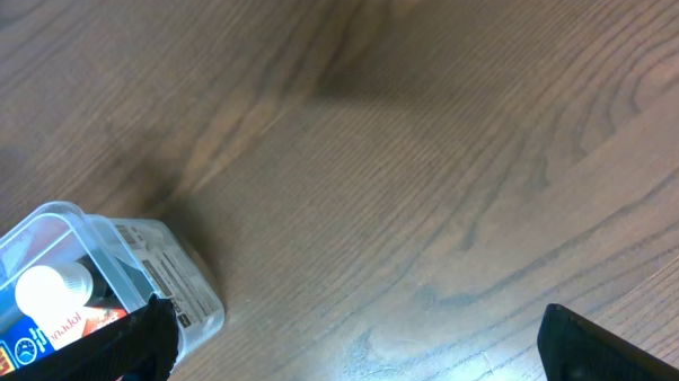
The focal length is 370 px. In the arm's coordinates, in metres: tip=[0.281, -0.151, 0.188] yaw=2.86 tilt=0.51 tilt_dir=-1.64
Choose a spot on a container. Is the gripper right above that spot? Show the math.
Container: pixel (129, 249)
Where the gripper would land: (388, 260)
Gap right in the picture ≈ -0.166 m
Gap up in the picture ≈ 0.010 m
Picture right, in the arm's axes = (cos(yaw), sin(yaw)) = (cos(2.86), sin(2.86)) = (-0.961, 0.278)
Picture up, in the arm's axes = (-sin(yaw), cos(yaw)) = (-0.278, -0.961)
Move = gap right × picture right + gap up × picture up = -0.166 × (-0.961, 0.278) + 0.010 × (-0.278, -0.961) = (0.157, -0.056) m
New position = tip + move = (0.281, -0.151) + (0.157, -0.056) = (0.438, -0.207) m
Length of the move = √(0.157² + (-0.056)²) = 0.167 m
Lined up (within 0.02 m)? 0.167 ≥ 0.02, so no
